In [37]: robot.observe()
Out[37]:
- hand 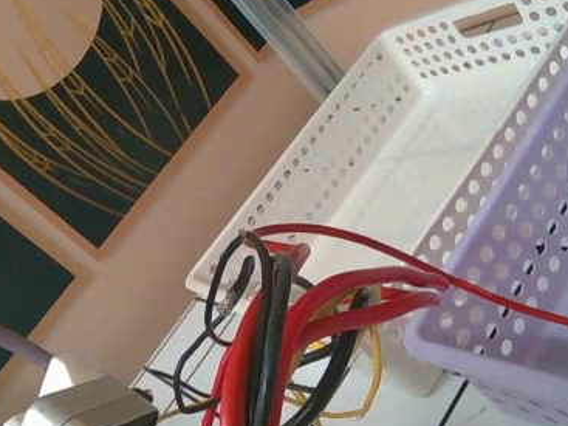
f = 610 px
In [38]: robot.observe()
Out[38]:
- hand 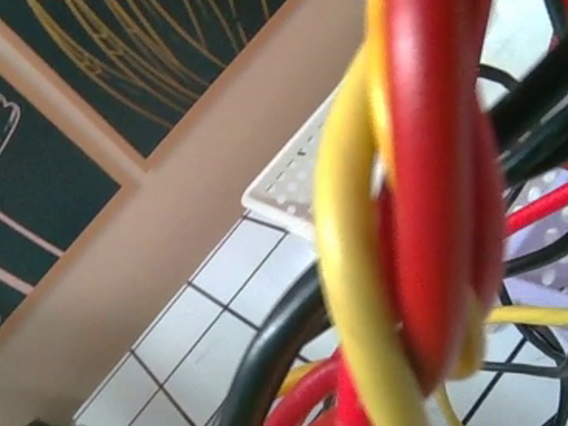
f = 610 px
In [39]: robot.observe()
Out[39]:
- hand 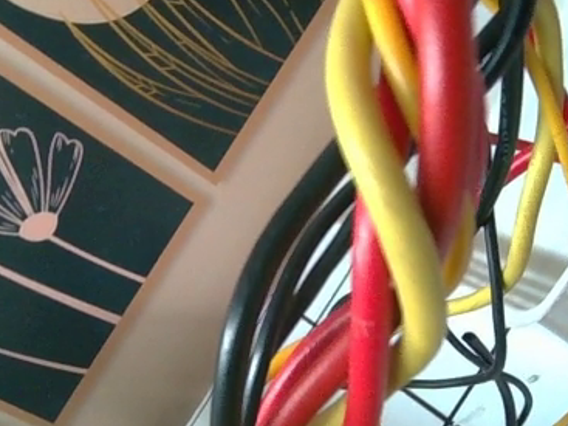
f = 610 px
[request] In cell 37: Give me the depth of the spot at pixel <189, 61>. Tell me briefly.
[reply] Looks like 809 mm.
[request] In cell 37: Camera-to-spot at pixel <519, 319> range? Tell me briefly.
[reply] Estimated at 352 mm.
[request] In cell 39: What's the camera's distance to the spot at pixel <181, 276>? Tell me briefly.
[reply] Maybe 717 mm.
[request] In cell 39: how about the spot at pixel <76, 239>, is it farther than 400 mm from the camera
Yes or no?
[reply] Yes.
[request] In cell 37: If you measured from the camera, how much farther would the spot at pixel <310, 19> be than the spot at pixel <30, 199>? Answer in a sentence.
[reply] The spot at pixel <310, 19> is farther by 159 mm.
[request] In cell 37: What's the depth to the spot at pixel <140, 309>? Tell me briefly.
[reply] Approximately 758 mm.
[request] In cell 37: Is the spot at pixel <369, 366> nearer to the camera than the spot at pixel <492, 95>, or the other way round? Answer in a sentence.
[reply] The spot at pixel <369, 366> is nearer the lens.
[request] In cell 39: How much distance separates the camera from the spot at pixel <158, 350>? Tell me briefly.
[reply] 716 mm.
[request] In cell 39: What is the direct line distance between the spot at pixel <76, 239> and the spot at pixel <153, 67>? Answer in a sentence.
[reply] My estimate is 208 mm.
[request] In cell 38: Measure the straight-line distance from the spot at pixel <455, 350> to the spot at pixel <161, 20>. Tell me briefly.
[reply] approx 731 mm
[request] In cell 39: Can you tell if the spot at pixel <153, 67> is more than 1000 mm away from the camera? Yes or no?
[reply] No.
